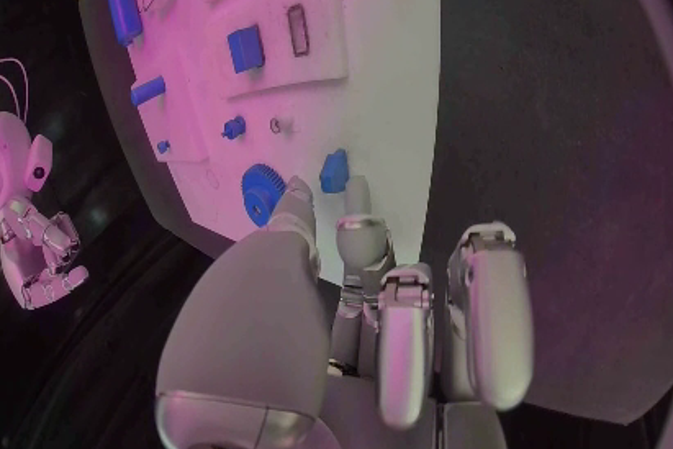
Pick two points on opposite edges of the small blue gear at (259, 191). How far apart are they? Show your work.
Actual size ~ 4.3 cm
Opposite edges: (248, 213), (271, 170)
Size in the image = sqrt((271 - 248)**2 + (213 - 170)**2) = 49 px
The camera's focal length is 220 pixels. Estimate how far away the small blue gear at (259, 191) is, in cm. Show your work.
Depth = focal length * actual size / size in the image = 220 * 4.3 / 49 = 19.3 cm
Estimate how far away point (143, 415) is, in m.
0.486
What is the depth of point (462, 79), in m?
0.087
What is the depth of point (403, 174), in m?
0.131
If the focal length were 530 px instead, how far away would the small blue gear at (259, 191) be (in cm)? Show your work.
Depth = focal length * actual size / size in the image = 530 * 4.3 / 49 = 46.5 cm
